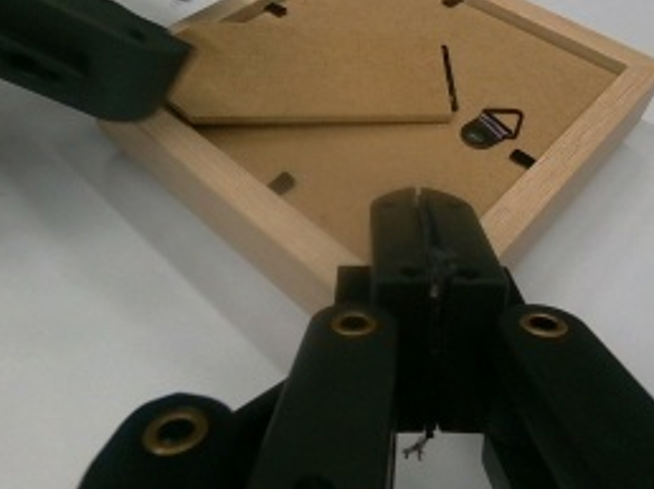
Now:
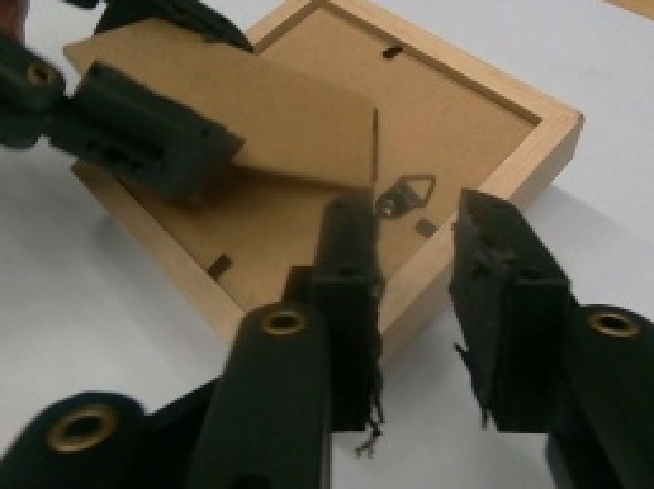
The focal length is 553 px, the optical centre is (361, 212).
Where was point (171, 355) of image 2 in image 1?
[197, 288]
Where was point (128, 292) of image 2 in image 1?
[145, 216]
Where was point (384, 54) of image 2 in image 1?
moved
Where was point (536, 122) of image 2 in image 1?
moved
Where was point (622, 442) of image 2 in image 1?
on the gripper
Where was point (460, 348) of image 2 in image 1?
hidden
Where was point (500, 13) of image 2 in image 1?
out of view
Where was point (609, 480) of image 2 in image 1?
on the gripper
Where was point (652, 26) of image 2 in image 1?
out of view
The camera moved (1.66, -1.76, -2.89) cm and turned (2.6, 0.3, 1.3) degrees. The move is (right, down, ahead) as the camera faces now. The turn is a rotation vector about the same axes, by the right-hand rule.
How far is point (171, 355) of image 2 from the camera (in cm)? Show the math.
In image 1: (197, 288)
Lens distortion: small
Without the rotation = (197, 288) rotated by (-2.6, -0.3, -1.3) degrees = (195, 318)
Parallax in y = 318 − 355 = -37 px
Pixels from centre = 318 − 212 = 106 px
Depth = (focal length × move down − pixels from centre × move ahead) ÷ parallax = (553 × (-1.76) − 106 × (-2.89)) ÷ (-37) = (-973.28 − (-306.34)) ÷ (-37) = -666.94 ÷ (-37) = 18.0 cm
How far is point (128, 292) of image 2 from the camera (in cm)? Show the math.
In image 1: (145, 216)
Lens distortion: small
Without the rotation = (145, 216) rotated by (-2.6, -0.3, -1.3) degrees = (142, 246)
Parallax in y = 246 − 292 = -46 px
Pixels from centre = 246 − 212 = 34 px
Depth = (focal length × move down − pixels from centre × move ahead) ÷ parallax = (553 × (-1.76) − 34 × (-2.89)) ÷ (-46) = (-973.28 − (-98.26)) ÷ (-46) = -875.02 ÷ (-46) = 19.0 cm
